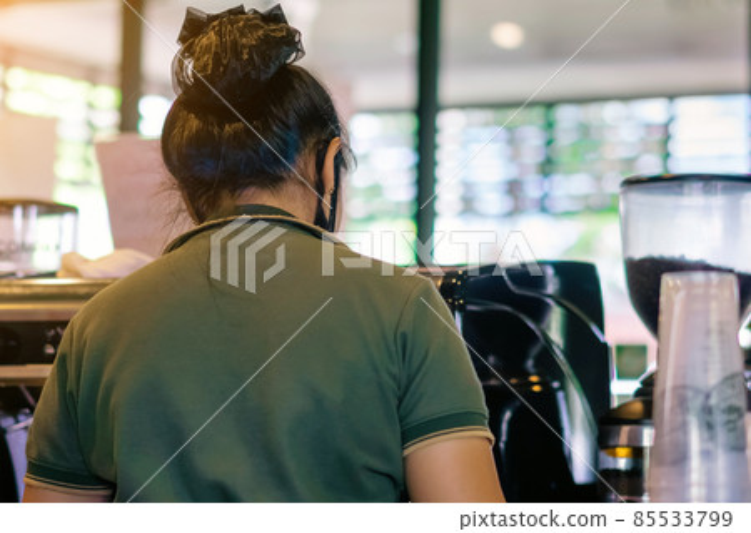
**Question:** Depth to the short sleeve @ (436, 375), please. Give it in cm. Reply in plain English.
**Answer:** Maybe 155 cm.

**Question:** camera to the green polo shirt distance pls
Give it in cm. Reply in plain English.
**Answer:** 156 cm.

